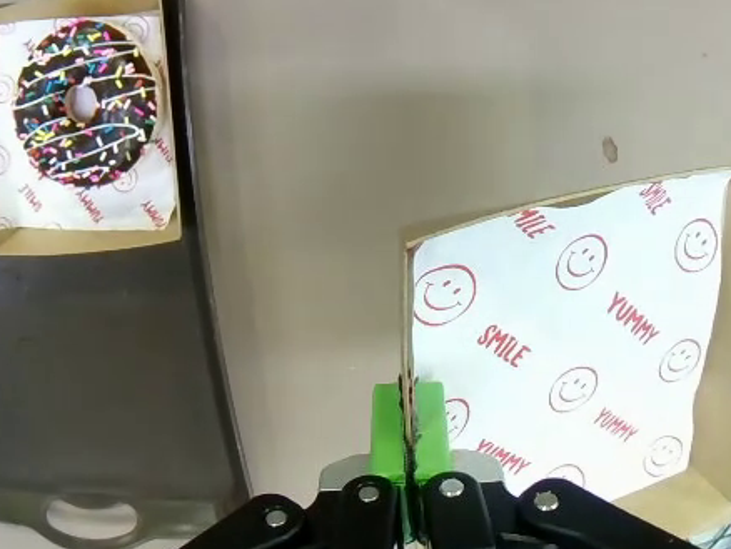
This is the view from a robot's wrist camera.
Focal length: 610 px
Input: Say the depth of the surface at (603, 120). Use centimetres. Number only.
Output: 34.9
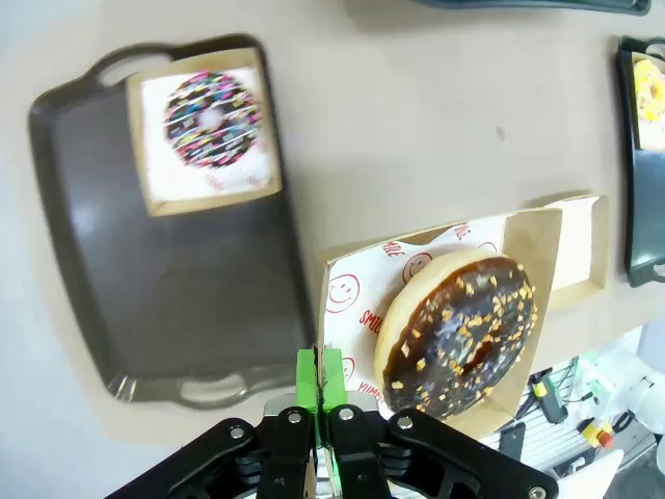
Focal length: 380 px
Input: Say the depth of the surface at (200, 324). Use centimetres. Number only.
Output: 41.2
